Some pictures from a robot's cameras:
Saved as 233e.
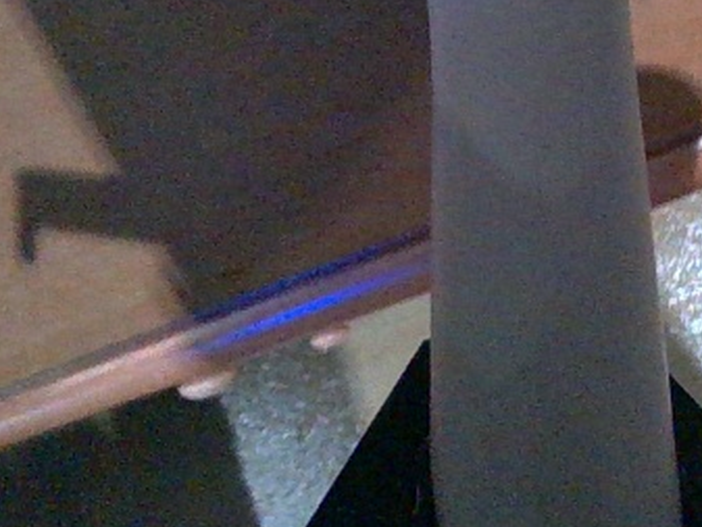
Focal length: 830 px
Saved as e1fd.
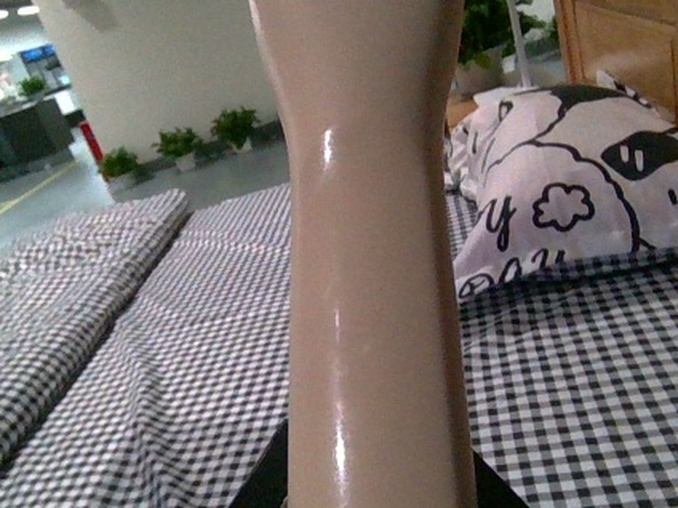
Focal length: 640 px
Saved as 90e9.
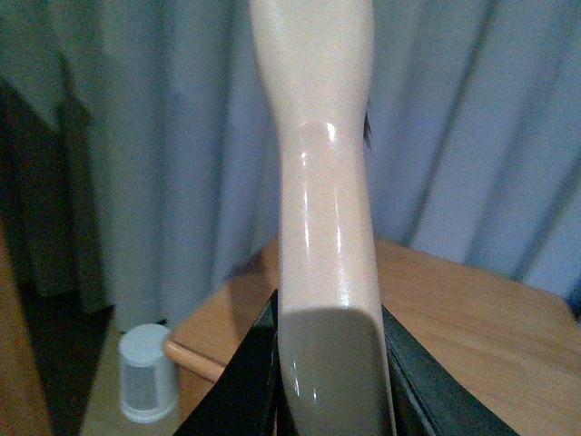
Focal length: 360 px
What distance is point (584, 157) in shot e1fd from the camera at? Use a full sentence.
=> Point (584, 157) in shot e1fd is at a depth of 80.2 centimeters.
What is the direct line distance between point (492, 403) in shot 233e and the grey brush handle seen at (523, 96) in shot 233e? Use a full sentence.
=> From point (492, 403) in shot 233e to the grey brush handle seen at (523, 96) in shot 233e it is 3.1 centimeters.
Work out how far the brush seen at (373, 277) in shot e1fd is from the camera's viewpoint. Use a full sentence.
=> From the lens, the brush seen at (373, 277) in shot e1fd is about 8.5 centimeters away.
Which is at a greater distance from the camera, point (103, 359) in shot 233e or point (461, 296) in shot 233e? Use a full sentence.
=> Measured from the camera, the farther of point (103, 359) in shot 233e and point (461, 296) in shot 233e is point (103, 359) in shot 233e.
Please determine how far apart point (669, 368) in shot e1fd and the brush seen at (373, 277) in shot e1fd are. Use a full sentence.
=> Point (669, 368) in shot e1fd and the brush seen at (373, 277) in shot e1fd are 65.8 centimeters apart.
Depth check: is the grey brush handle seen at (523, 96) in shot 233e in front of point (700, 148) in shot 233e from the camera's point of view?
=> yes
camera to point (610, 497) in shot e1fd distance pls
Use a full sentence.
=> The distance between the lens and point (610, 497) in shot e1fd is 52.8 centimeters.
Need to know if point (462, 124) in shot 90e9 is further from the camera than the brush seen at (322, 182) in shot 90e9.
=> yes
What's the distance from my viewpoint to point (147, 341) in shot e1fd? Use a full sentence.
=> The depth of point (147, 341) in shot e1fd is 107.4 centimeters.
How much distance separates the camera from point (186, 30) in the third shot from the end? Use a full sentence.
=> The depth at point (186, 30) in the third shot from the end is 19.1 centimeters.
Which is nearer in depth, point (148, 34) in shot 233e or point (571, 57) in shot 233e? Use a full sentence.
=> Looking at point (148, 34) in shot 233e and point (571, 57) in shot 233e, the camera sits closer to point (571, 57) in shot 233e.
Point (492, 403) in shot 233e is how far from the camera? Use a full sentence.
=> Point (492, 403) in shot 233e lies at roughly 7.5 centimeters from the camera.
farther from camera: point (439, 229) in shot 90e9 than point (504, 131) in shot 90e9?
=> yes
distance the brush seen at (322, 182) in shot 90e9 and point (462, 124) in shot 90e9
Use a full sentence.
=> A straight line from the brush seen at (322, 182) in shot 90e9 to point (462, 124) in shot 90e9 would be 56.0 centimeters long.
